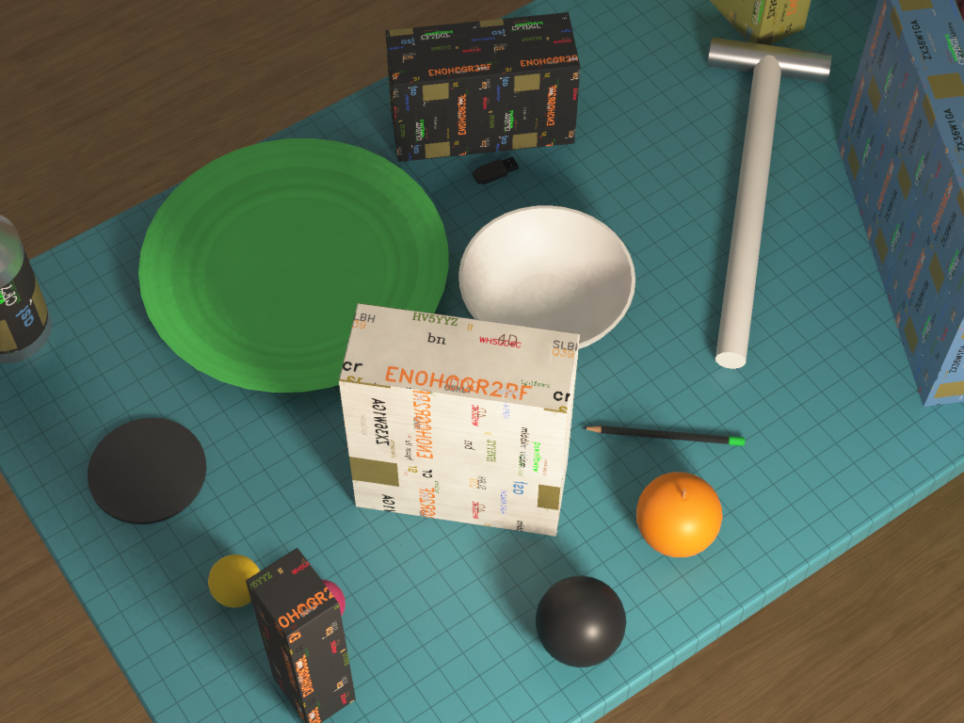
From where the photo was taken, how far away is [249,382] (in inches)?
53.80

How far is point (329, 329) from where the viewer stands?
1412 millimetres

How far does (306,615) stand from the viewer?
109.2 cm

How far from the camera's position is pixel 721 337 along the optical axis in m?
1.390

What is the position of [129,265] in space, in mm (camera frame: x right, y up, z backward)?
(-302, 82, -1450)

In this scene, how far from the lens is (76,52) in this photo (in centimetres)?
282.8

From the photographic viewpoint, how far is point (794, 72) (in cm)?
154.5

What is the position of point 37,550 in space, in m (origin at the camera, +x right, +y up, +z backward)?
(-0.618, -0.262, -2.352)

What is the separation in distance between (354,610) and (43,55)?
180.6cm

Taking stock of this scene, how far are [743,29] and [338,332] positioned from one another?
49.2cm

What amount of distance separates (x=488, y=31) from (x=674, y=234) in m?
0.238

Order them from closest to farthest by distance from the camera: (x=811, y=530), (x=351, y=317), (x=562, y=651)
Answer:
(x=562, y=651), (x=811, y=530), (x=351, y=317)

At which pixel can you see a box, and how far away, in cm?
(483, 86), 143.6 cm

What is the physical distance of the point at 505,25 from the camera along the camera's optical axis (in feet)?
4.774

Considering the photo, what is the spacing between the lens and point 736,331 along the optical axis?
1.386 meters

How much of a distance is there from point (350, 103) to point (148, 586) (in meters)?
0.497

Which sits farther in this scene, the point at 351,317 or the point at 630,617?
the point at 351,317

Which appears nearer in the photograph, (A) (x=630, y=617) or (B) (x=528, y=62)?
(A) (x=630, y=617)
